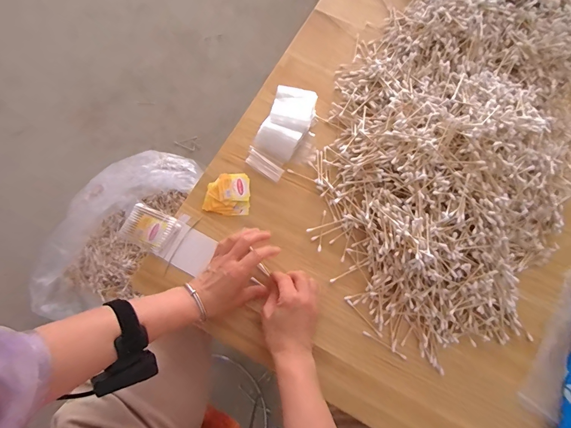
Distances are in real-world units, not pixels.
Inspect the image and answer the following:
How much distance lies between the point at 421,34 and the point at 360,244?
0.393 meters

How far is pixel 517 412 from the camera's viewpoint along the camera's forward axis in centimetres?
42.1

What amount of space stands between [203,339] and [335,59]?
0.655 metres

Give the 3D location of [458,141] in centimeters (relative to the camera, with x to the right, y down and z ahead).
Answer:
(26.3, -11.0, 49.3)

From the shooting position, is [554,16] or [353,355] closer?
[353,355]

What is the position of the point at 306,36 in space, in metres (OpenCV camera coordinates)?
(0.039, -0.333, 0.609)

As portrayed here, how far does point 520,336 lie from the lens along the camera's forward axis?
0.455 metres

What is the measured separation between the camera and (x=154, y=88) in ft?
3.800

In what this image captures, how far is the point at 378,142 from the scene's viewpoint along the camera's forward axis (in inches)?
20.12

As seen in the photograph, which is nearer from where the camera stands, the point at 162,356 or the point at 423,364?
the point at 423,364

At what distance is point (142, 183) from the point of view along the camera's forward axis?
83.7 centimetres

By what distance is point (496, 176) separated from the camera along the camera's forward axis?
0.471 metres

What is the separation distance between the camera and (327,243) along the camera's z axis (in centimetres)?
49.9

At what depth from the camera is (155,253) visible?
489 millimetres

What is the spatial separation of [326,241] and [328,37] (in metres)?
0.392

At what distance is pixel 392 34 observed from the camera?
0.606 m

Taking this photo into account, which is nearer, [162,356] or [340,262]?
[340,262]

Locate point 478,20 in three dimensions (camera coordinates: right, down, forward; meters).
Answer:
(0.330, -0.331, 0.556)

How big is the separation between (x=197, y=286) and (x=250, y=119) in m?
0.291

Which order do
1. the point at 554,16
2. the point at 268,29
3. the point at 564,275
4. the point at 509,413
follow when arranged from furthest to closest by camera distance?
the point at 268,29
the point at 554,16
the point at 564,275
the point at 509,413

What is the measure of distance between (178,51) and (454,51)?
3.225 feet

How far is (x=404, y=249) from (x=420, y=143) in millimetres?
160

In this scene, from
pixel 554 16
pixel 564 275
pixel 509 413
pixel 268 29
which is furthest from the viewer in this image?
pixel 268 29
